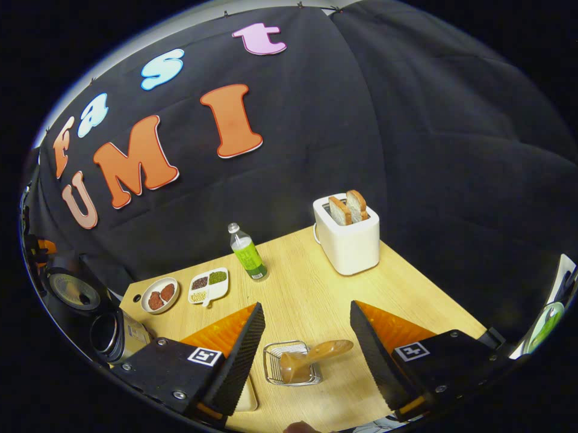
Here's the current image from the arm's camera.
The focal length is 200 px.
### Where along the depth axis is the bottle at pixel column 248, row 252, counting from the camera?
19.4 inches.

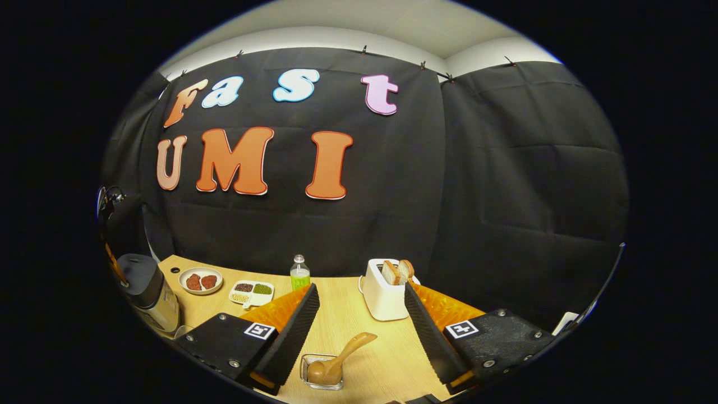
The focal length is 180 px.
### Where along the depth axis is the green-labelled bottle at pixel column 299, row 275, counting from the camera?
18.0 inches.

